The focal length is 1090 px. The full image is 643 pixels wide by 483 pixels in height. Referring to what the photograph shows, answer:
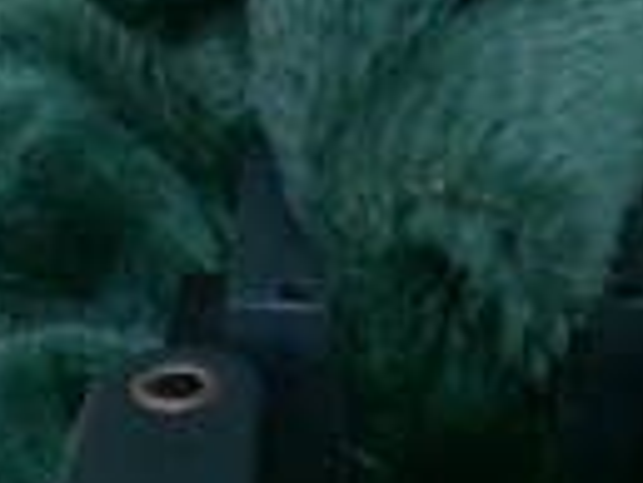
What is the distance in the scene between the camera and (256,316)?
77 mm

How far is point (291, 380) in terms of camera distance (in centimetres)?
7.7

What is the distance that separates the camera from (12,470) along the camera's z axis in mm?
112

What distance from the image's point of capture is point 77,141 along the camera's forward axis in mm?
114

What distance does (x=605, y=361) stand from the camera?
0.076 meters

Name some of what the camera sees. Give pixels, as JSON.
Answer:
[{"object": "plush", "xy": [346, 126]}]

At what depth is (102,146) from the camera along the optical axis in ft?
0.375

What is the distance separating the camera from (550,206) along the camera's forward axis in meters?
0.073

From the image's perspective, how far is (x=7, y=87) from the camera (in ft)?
0.391
